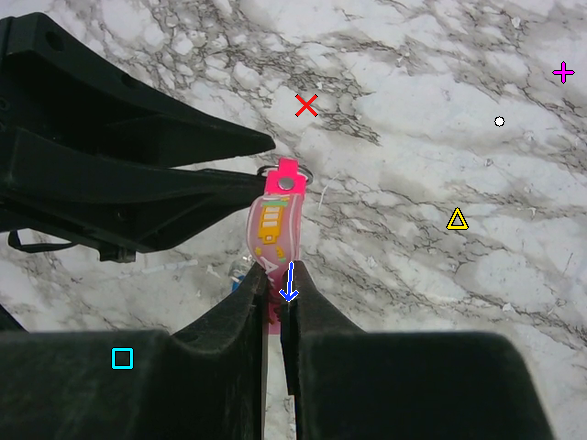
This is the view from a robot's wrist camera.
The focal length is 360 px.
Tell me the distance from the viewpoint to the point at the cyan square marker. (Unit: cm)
Around 3.2 centimetres
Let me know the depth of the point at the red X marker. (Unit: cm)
Around 37.9 centimetres
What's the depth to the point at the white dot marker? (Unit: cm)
Around 34.4 centimetres
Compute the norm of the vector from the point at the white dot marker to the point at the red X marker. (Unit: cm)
Around 18.9 centimetres
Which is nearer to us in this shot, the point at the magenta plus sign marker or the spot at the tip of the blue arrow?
The spot at the tip of the blue arrow
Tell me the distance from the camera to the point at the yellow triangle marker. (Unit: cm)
Around 33.4 centimetres
